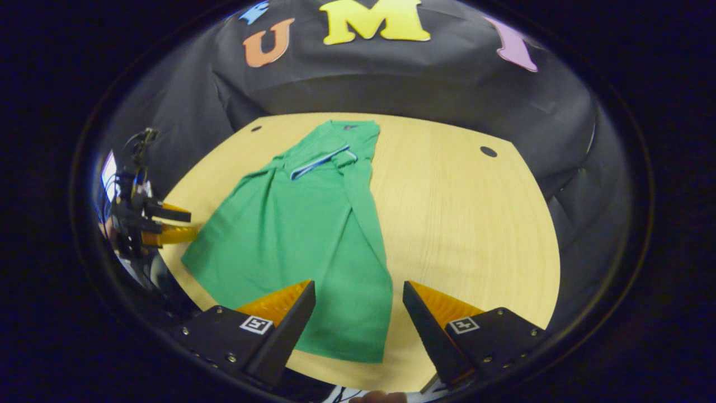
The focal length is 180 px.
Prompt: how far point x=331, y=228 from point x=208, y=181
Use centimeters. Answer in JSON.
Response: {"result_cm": 42.9}

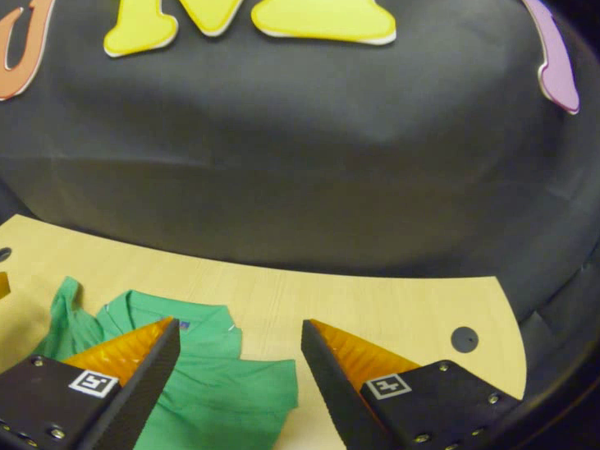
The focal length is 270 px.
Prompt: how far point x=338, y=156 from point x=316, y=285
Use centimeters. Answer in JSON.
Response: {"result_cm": 20.8}

